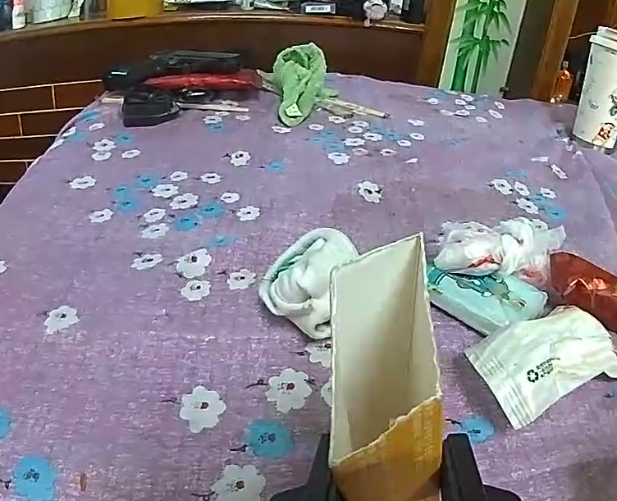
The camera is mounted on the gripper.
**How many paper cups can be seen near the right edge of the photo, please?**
One paper cup

**I'd like the distance from the camera to the orange carton at (390, 479).**
9.6 cm.

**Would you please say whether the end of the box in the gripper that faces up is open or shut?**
The upper end of the box is open.

**Are the camera and the table at (135, 297) separated by more than 10 cm?**
Yep.

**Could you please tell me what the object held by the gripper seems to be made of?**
Cardboard or paperboard

**What distance separates the spot at (265, 153) from the camera?**
49.1 cm.

